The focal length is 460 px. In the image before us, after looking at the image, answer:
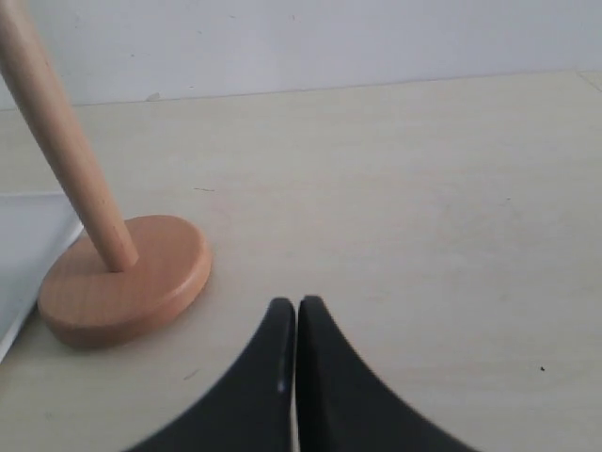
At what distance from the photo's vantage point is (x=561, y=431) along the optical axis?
0.252 meters

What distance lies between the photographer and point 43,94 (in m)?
0.241

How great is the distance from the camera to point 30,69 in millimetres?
231

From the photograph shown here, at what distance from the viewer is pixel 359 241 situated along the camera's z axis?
39.0 centimetres

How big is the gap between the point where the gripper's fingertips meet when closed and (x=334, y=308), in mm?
219

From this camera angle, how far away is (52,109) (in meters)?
0.248

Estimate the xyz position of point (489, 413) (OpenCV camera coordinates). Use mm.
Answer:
(107, 116, 264)

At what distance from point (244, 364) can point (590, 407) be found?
26.2 cm

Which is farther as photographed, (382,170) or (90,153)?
(382,170)

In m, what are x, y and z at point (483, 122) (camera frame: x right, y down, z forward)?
(0.212, -0.097, 0.538)

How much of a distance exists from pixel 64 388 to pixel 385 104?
46.8 centimetres

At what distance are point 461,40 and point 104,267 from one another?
51.4 cm

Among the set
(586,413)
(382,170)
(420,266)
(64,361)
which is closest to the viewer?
(586,413)

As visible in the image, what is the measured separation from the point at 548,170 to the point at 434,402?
0.925 feet

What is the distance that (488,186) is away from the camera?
0.437 meters

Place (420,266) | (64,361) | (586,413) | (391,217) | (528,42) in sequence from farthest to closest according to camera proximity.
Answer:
(528,42) > (391,217) > (420,266) > (64,361) > (586,413)

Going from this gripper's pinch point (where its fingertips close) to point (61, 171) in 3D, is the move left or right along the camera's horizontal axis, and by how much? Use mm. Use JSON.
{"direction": "left", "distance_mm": 143}

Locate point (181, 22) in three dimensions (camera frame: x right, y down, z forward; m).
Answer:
(-0.153, -0.239, 0.604)

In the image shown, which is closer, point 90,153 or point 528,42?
point 90,153

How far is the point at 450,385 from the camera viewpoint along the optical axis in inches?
10.99

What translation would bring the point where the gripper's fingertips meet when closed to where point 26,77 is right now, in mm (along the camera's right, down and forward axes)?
(-136, -96, 113)

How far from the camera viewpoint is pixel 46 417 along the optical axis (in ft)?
0.936

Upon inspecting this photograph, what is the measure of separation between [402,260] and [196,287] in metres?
0.160

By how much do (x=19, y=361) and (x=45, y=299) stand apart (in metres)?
0.043

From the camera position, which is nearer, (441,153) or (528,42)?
(441,153)

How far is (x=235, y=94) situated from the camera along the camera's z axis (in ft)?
2.182

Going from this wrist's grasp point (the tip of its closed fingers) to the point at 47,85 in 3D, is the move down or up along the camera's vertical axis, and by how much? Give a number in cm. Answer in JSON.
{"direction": "up", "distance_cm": 9.4}
